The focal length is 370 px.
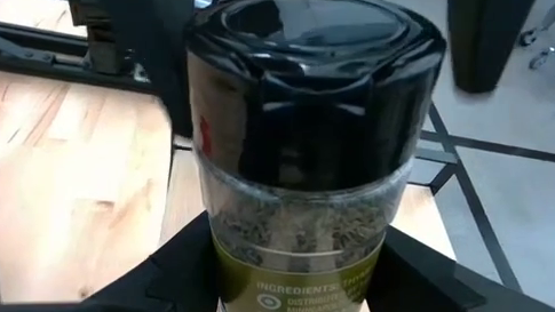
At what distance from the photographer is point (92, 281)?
0.32 m

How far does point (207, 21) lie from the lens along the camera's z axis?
63mm

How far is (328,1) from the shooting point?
73 mm

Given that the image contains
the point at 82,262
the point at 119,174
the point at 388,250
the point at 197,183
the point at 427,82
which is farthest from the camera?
the point at 119,174

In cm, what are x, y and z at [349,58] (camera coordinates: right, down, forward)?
(1.0, -1.4, 5.4)

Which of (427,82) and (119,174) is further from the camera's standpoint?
(119,174)

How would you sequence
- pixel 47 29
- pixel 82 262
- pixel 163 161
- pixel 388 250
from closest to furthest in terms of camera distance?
pixel 388 250 < pixel 82 262 < pixel 163 161 < pixel 47 29

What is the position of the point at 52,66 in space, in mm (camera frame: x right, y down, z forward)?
(-279, -110, 444)

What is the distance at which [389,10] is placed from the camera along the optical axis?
0.227ft

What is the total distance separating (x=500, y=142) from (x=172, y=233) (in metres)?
2.12

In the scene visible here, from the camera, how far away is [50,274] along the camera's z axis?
310 mm

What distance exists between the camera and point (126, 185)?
388 mm

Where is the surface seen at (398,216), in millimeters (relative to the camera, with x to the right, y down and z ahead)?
(86, 44, 269)

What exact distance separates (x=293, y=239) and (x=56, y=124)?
0.44m

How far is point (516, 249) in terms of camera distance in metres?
1.49

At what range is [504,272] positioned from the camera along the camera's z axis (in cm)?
139.9

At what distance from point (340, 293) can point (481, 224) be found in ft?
5.51

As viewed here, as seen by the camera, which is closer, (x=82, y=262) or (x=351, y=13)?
(x=351, y=13)

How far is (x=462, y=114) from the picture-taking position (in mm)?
2033

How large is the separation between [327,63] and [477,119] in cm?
225.5

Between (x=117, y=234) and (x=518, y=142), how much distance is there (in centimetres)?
217.7

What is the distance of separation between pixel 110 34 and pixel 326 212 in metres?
0.44

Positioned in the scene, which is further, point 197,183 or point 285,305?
point 197,183
